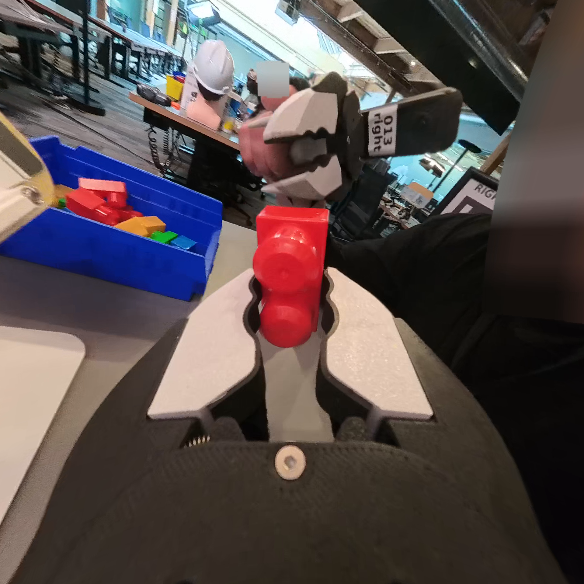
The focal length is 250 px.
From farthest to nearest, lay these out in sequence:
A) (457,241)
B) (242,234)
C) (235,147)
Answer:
(235,147) > (242,234) > (457,241)

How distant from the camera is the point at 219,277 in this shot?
0.480 m

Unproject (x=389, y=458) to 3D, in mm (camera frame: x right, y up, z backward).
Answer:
(20, -34, -50)

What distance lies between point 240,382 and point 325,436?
1.047 ft

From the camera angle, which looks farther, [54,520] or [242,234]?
[242,234]

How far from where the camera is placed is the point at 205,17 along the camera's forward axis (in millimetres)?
2602

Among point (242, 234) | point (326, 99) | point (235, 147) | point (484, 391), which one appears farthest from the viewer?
point (235, 147)

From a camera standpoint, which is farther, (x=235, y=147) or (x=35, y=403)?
(x=235, y=147)

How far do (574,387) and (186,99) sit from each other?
204.4 centimetres

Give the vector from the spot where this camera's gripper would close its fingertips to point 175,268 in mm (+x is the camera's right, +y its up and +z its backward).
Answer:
(-165, 23, -203)

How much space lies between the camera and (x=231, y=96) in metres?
1.435

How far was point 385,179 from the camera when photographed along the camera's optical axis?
8.043 ft

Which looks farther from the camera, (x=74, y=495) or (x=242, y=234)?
(x=242, y=234)

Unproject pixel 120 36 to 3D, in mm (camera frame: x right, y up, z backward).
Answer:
(-2690, 4003, -3846)

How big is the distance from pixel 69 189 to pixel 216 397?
1.795 feet

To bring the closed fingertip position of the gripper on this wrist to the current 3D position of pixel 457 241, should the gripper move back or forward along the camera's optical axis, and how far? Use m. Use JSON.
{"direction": "forward", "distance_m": 0.214}

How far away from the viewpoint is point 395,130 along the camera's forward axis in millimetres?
227

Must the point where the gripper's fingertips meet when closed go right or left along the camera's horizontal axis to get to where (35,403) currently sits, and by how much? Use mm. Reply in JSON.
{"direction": "left", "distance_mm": 236}

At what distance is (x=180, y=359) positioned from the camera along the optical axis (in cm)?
7.6

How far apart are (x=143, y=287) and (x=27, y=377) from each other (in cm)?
16.3

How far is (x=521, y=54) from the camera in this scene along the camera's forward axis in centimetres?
322.0

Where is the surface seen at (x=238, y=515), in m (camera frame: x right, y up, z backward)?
(-0.009, -0.039, -0.042)

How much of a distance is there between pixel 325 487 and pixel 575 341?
0.357 m

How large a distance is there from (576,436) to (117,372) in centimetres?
47.5

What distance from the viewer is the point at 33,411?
0.220m

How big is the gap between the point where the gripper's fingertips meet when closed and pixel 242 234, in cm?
54.6

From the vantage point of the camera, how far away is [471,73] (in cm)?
357.3
